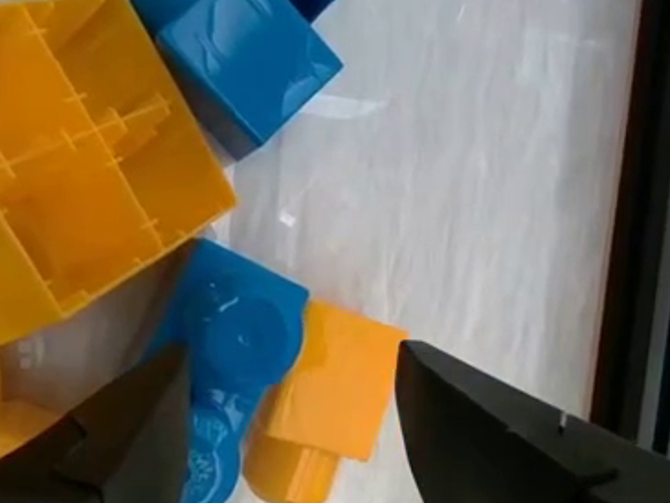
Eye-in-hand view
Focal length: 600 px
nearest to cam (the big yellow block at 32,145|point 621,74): The big yellow block at 32,145.
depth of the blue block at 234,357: 13.2 centimeters.
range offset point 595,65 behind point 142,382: 14.8 centimeters.
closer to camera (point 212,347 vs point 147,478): Point 147,478.
